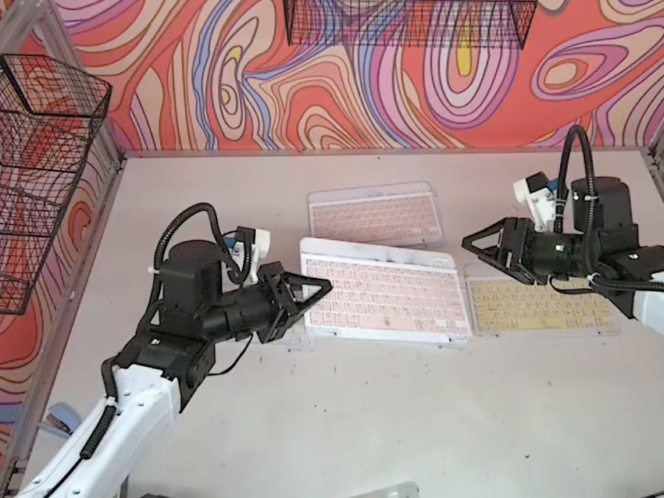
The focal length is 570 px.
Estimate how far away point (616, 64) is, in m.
1.110
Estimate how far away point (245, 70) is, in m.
1.107
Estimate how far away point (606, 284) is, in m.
0.628
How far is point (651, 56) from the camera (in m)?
1.089
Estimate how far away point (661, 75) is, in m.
1.127
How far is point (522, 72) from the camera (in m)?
1.125
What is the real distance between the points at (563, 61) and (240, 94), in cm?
63.6
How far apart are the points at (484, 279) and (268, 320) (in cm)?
46.2
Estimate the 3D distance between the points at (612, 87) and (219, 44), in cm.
77.5
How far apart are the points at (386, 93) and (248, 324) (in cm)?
63.4
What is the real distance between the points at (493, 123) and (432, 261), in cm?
46.7
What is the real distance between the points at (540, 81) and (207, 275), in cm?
80.8
